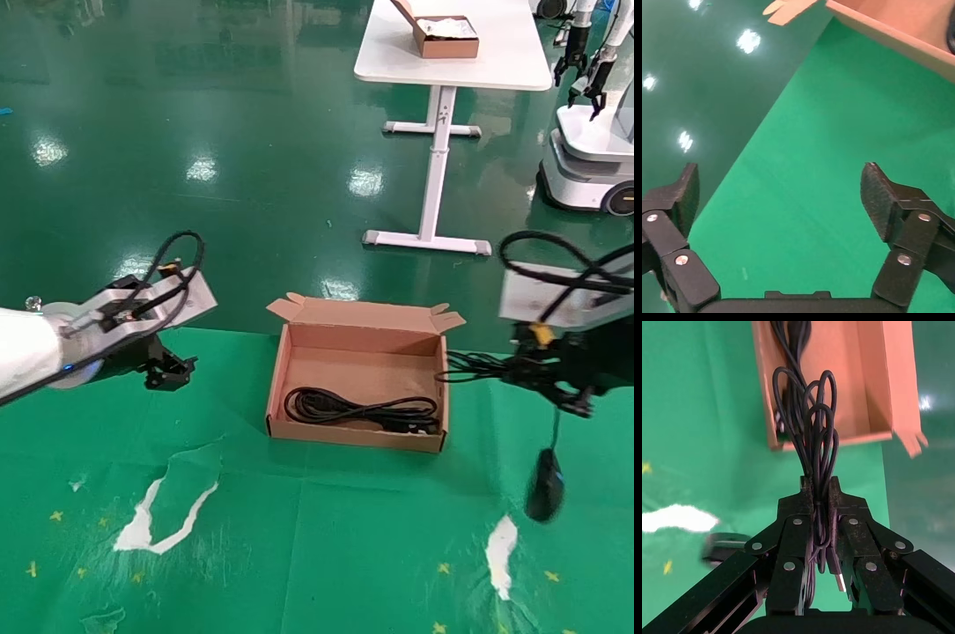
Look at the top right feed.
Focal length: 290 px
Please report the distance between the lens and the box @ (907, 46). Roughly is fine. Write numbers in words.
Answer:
twenty-eight centimetres
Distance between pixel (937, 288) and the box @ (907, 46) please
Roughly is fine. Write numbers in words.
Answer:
twenty-two centimetres
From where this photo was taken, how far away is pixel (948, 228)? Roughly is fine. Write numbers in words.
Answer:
eleven centimetres
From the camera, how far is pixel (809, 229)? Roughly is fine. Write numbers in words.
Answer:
thirty-four centimetres
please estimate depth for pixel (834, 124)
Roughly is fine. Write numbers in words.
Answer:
thirty-four centimetres
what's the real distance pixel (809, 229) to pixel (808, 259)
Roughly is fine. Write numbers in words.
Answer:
three centimetres
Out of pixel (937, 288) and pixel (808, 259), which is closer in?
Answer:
pixel (937, 288)
